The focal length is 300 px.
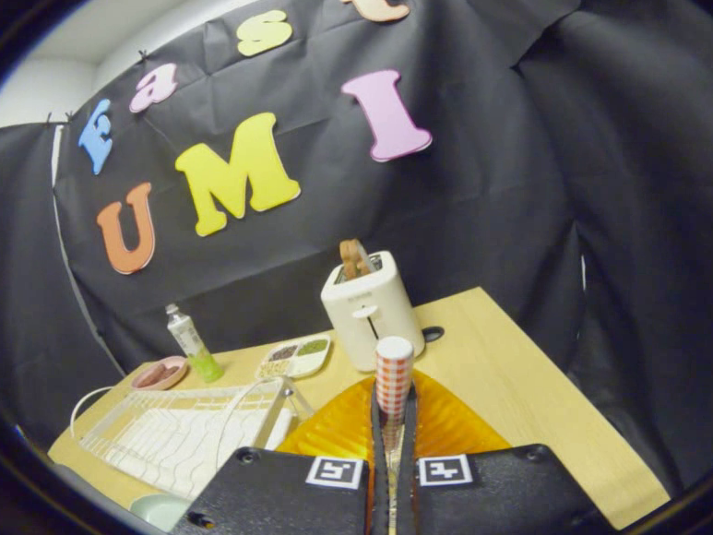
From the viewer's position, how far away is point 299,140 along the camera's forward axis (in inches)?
28.23

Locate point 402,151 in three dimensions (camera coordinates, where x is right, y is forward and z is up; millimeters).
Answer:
(110, 698, 338)

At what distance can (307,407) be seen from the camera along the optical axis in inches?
14.76

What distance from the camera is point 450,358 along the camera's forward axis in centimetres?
40.5

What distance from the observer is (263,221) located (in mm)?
763

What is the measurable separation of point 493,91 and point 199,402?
3.682 feet

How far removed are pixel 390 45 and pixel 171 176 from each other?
31.28 inches

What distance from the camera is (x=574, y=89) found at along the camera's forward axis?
398 mm

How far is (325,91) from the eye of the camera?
68.4cm

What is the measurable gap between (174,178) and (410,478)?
979 mm

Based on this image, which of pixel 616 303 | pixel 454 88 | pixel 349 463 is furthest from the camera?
pixel 454 88

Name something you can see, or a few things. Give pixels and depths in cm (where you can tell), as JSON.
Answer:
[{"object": "bottle", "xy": [193, 345], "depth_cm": 56.3}, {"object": "white wire dish rack", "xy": [184, 433]}, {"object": "pink bowl", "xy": [159, 374], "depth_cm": 65.1}, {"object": "plate", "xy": [442, 423], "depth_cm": 9.0}, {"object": "divided tray", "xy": [294, 356], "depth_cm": 58.3}, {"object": "cream toaster", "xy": [370, 308], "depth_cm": 41.6}]

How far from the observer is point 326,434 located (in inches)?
3.47

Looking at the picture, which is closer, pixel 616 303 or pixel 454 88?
pixel 616 303

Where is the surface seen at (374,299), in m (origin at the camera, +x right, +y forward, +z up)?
(0.024, 0.418, -0.052)

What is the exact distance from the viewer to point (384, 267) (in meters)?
0.458

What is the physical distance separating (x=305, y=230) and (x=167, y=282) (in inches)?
20.15
